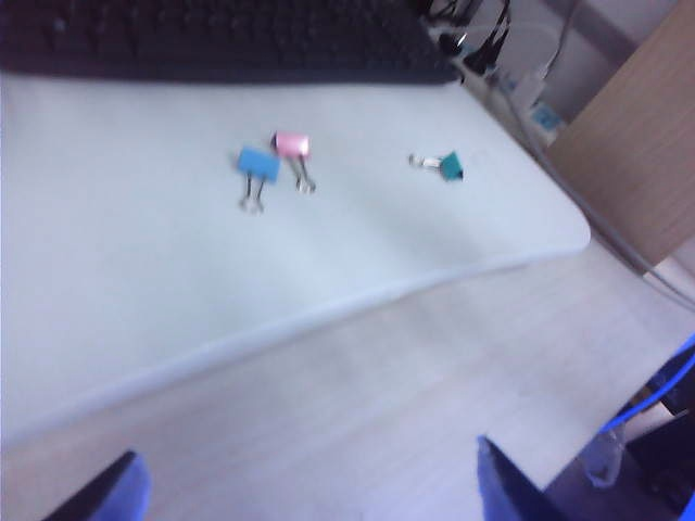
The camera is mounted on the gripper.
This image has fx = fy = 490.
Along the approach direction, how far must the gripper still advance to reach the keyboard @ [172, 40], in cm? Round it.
30 cm
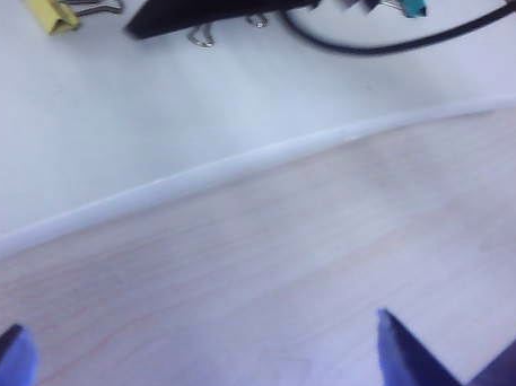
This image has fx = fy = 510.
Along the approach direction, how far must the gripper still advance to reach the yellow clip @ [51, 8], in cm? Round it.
18 cm
